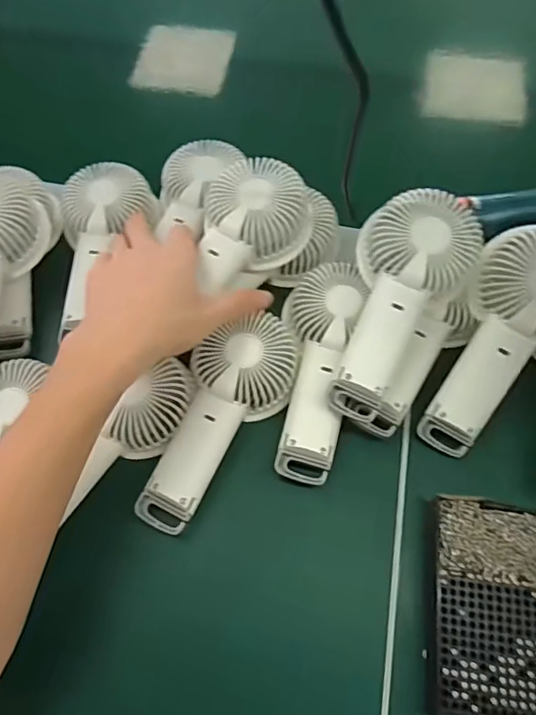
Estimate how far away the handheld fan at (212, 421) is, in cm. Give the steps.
Opposite edges: (287, 326), (134, 512)
True size ≈ 18.5 cm
Size in the image = √((287 - 134)² + (512 - 326)²) = 241 px
Focal length ≈ 530 px
Depth = focal length · true size / size in the image = 530 · 18.5 / 241 = 40.7 cm
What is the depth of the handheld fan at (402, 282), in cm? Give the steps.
Opposite edges: (463, 204), (330, 404)
True size ≈ 18.4 cm
Size in the image = √((463 - 330)² + (404 - 204)²) = 240 px
Depth = focal length · true size / size in the image = 530 · 18.4 / 240 = 40.6 cm
